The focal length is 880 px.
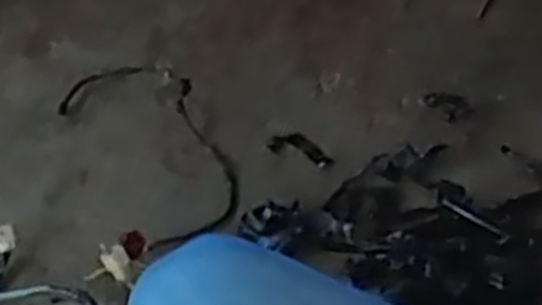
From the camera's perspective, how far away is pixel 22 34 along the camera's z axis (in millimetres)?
1132

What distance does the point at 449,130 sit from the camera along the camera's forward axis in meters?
1.032

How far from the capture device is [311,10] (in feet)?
3.773

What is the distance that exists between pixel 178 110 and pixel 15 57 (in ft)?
0.782

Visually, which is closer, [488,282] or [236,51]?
[488,282]

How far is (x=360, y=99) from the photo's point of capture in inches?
42.31

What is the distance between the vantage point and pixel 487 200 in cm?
96.8

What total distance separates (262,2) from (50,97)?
0.303 meters

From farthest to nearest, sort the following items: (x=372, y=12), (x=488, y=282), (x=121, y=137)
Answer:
(x=372, y=12) → (x=121, y=137) → (x=488, y=282)

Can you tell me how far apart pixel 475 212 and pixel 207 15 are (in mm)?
429

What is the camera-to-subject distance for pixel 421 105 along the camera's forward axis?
3.510 ft

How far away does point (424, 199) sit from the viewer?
3.233ft

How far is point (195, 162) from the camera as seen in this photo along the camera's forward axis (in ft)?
3.284

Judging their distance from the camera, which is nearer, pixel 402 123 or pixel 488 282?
pixel 488 282

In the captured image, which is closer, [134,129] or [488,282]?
[488,282]

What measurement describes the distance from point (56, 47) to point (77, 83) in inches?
2.96

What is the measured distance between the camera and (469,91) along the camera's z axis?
42.47 inches

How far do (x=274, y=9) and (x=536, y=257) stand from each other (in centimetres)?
46.0

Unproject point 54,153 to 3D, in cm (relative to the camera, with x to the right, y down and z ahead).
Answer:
(-24.6, 0.2, 100.1)

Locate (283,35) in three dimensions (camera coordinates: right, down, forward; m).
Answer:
(0.016, -0.149, 1.121)

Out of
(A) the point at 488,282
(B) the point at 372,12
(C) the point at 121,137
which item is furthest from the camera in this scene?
(B) the point at 372,12

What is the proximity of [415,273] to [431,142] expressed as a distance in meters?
0.180

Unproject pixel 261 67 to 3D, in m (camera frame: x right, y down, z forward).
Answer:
(-0.012, -0.105, 1.089)
